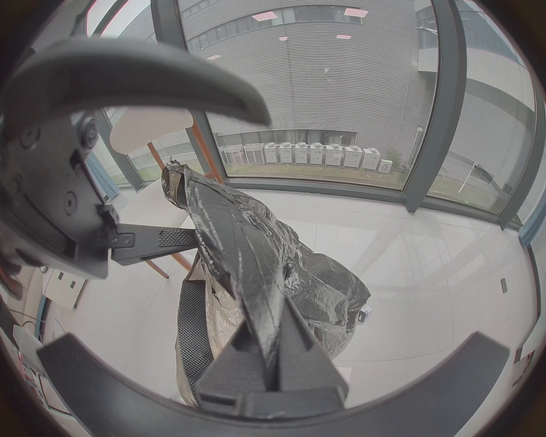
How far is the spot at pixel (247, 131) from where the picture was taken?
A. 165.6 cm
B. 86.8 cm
B
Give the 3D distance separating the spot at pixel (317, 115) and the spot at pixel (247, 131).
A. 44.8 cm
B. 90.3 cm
A
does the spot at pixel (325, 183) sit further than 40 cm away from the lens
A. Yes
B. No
A
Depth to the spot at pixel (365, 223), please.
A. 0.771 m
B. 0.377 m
A
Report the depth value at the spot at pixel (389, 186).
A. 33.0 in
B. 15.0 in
A
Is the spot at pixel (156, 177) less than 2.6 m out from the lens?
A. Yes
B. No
A
